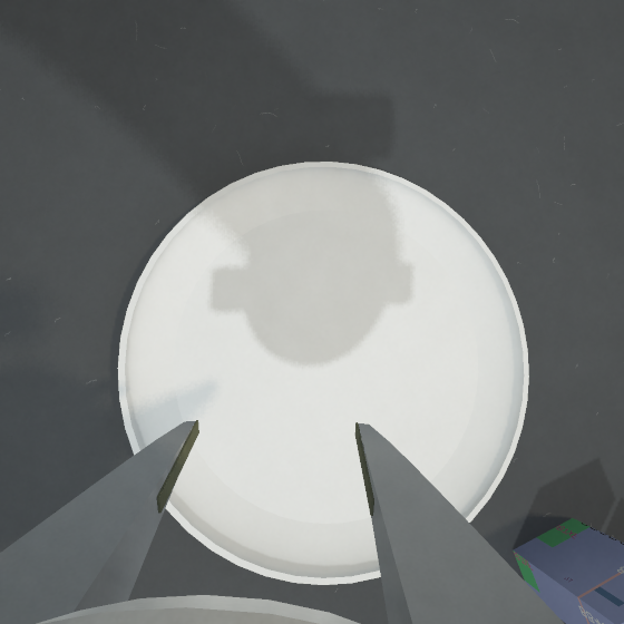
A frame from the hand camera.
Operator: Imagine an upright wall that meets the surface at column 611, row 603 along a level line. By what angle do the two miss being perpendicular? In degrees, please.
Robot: 90 degrees.
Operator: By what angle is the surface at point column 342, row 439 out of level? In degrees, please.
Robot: 0 degrees.
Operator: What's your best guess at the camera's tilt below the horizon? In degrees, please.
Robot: 79 degrees.
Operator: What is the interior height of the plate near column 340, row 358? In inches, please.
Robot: 0.6 inches.
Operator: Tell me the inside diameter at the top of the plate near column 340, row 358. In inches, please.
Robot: 9.6 inches.
